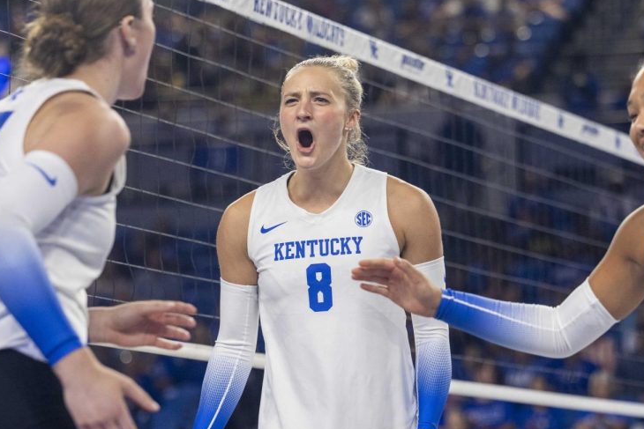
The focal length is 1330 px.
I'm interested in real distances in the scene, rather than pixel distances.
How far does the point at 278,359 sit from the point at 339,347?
219 mm

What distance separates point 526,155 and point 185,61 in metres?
6.19

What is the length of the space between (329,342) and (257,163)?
974cm

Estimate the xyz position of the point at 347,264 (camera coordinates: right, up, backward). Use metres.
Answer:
(0.08, -0.16, -4.31)

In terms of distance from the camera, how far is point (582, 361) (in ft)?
42.8

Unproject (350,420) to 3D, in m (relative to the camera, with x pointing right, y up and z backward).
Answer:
(0.09, -0.65, -4.19)

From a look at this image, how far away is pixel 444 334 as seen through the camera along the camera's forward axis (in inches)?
172

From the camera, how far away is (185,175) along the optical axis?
48.4 ft

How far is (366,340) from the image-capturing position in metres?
4.26

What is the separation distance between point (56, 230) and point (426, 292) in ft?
4.48

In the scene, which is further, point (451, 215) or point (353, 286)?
point (451, 215)

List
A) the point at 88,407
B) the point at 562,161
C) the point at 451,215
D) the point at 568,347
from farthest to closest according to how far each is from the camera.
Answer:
the point at 562,161, the point at 451,215, the point at 568,347, the point at 88,407

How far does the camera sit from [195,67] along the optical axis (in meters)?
17.9

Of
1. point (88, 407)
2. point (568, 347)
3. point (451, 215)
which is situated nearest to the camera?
point (88, 407)

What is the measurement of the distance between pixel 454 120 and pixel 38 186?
11203 millimetres

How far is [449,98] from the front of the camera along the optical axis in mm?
14216

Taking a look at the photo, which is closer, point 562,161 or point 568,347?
point 568,347

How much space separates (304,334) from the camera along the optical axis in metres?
4.28

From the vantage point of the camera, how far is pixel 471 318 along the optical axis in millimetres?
3996

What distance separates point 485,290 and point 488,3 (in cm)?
809

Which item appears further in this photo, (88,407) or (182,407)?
(182,407)

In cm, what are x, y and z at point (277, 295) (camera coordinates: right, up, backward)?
(-15, -27, -435)

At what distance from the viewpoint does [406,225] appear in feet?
14.3
